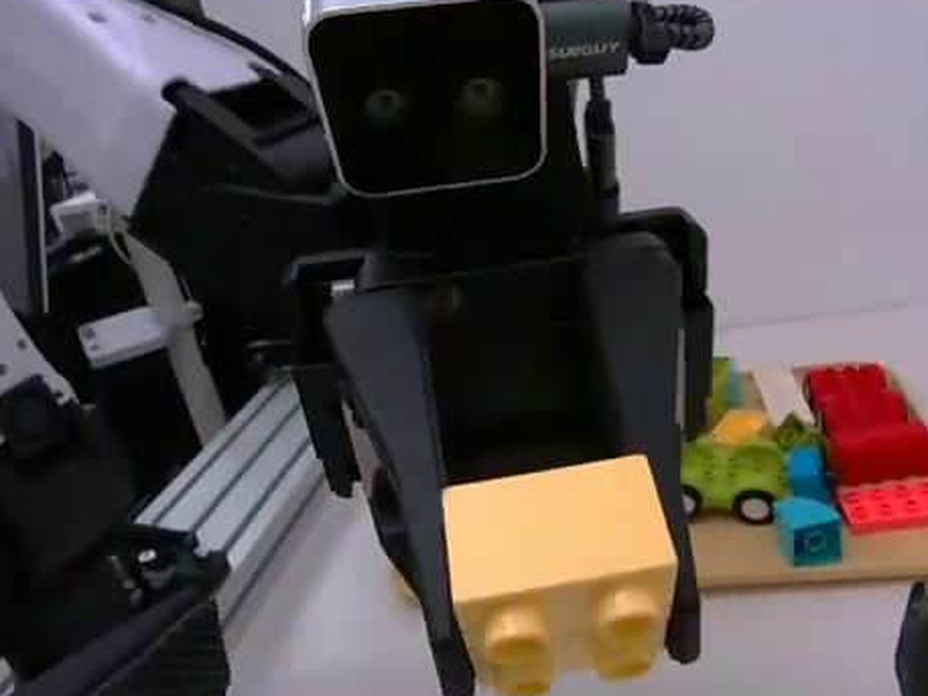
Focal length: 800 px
[request] If some code reports x(the pale yellow block near column 561, row 557) < x(the small yellow block near column 742, row 425) for this photo, which way across the image, left or right, does its x-axis run?
1) left
2) right
[reply] 2)
[request] For someone standing behind the camera and facing the same way, is the pale yellow block near column 561, row 557 to their left or right of the small yellow block near column 742, row 425?
1) right
2) left
[reply] 2)
[request] Under the convention that brightness falls off with distance from the lens in a depth image, which object shows up more brightly, the small yellow block near column 742, row 425 or the pale yellow block near column 561, row 557?
1) the small yellow block
2) the pale yellow block
[reply] 2)
